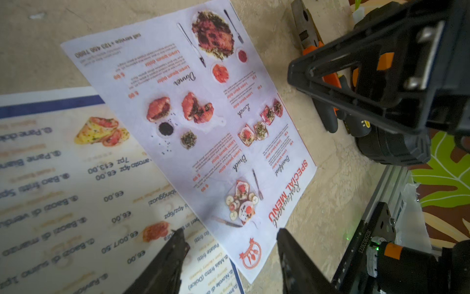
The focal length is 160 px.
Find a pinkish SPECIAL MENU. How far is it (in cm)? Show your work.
Position in the image: (175, 70)
Edge pixels: (143, 21), (266, 259)
Span in pixels = sqrt((266 - 143)^2 + (259 - 21)^2) = 268 px
True span: about 20.9 cm
Depth = focal length * true span / span in pixels = 160 * 20.9 / 268 = 12.5 cm
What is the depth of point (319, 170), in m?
0.215
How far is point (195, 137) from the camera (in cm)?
12.9
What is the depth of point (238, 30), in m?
0.165
